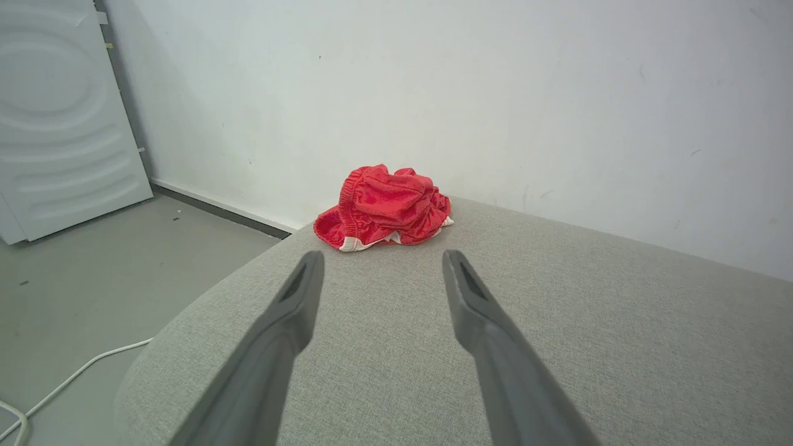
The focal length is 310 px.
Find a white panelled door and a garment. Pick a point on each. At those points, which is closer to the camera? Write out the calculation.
White panelled door: pixel (56, 118), depth ~ 90.2 cm
Garment: pixel (385, 207), depth ~ 34.2 cm
Comparison: 34.2 < 90.2
Closer to the camera: garment
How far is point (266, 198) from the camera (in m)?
1.023
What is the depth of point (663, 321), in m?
0.271
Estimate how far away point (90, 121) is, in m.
0.983
